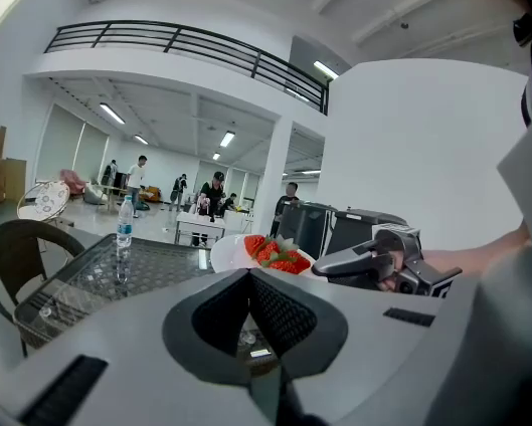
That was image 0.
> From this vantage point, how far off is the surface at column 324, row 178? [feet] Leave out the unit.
7.8
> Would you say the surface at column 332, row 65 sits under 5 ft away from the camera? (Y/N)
N
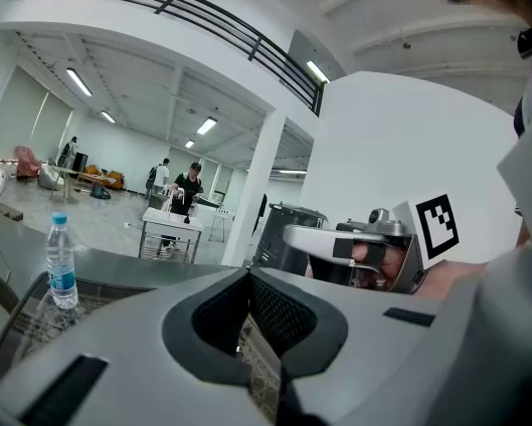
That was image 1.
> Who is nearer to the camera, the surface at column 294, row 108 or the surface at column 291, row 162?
surface at column 294, row 108
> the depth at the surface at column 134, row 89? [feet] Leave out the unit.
5.9
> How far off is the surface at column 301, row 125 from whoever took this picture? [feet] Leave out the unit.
6.9
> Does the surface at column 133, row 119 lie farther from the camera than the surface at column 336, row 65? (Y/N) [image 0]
N
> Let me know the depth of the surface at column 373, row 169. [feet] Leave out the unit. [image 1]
5.4
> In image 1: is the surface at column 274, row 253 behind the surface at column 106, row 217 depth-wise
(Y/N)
N
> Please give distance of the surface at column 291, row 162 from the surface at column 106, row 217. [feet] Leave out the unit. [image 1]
15.9
